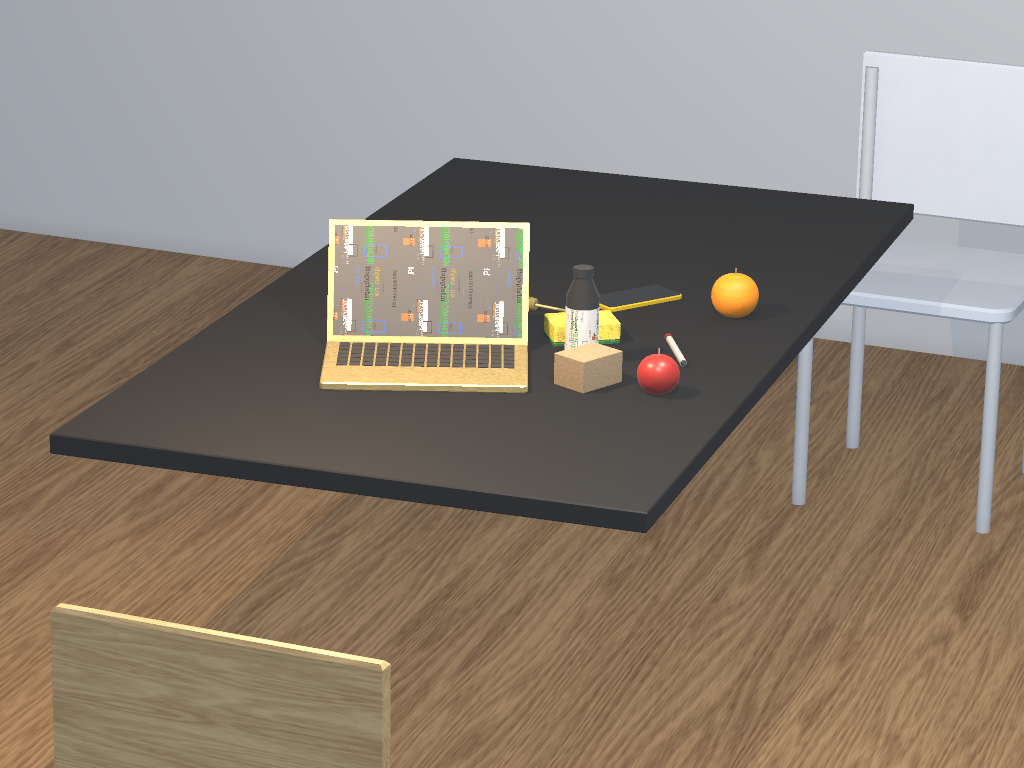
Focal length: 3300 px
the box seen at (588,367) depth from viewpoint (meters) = 4.8
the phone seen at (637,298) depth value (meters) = 5.2
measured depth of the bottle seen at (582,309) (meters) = 4.9
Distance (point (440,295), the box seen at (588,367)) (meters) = 0.3
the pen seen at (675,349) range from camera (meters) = 5.0
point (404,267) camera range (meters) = 5.0
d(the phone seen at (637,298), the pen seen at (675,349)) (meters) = 0.3
